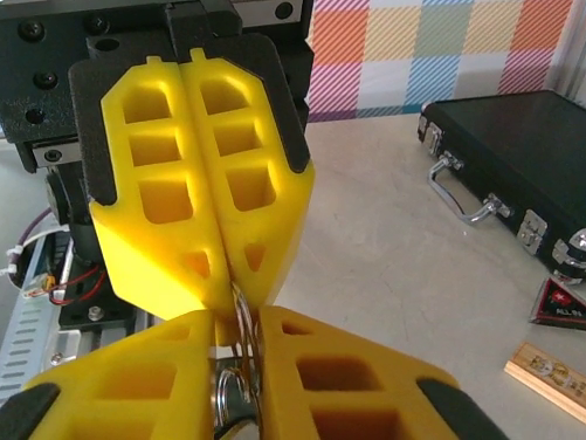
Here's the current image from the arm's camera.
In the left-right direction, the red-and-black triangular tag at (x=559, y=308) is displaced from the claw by 11.7 inches to the right.
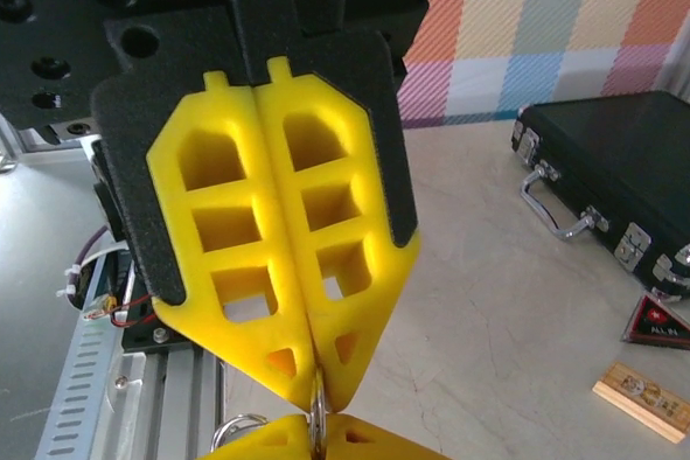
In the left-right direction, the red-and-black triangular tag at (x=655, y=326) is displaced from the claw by 11.4 inches to the right.
